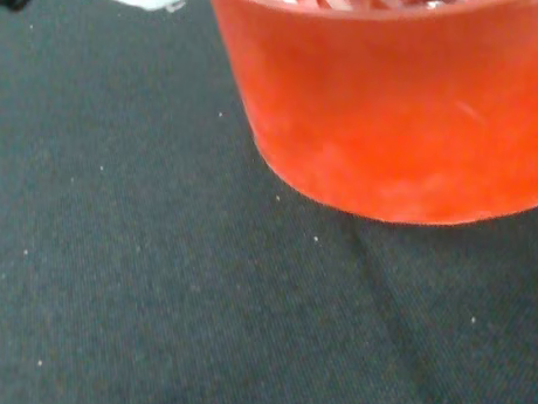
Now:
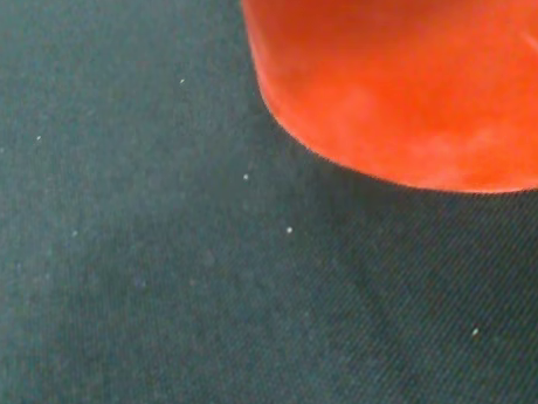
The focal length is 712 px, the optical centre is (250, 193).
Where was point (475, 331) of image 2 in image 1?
[473, 320]
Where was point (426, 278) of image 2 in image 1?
[433, 277]
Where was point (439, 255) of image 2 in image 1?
[444, 258]
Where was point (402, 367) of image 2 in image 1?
[415, 350]
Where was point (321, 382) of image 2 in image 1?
[349, 364]
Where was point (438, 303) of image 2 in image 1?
[443, 298]
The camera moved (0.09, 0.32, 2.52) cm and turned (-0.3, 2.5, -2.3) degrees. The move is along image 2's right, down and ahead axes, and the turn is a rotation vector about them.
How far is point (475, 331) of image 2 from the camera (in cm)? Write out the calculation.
Same point in image 1: (473, 320)
Lens distortion: small
Corrected for the turn = (473, 320) rotated by (0.3, -2.5, 2.3) degrees = (434, 323)
Disparity in x = 434 − 475 = -41 px
Pixels from centre = 434 − 250 = 184 px
Depth = (focal length × move right − pixels from centre × move ahead) / disparity = (712 × 0.09 − 184 × 2.52) / (-41) = (64.08 − 463.68) / (-41) = -399.6 / (-41) = 9.7 cm
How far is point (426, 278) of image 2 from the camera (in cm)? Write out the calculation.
Same point in image 1: (433, 277)
Lens distortion: small
Corrected for the turn = (433, 277) rotated by (0.3, -2.5, 2.3) degrees = (397, 279)
Disparity in x = 397 − 426 = -29 px
Pixels from centre = 397 − 250 = 147 px
Depth = (focal length × move right − pixels from centre × move ahead) / disparity = (712 × 0.09 − 147 × 2.52) / (-29) = (64.08 − 370.44) / (-29) = -306.36 / (-29) = 10.6 cm
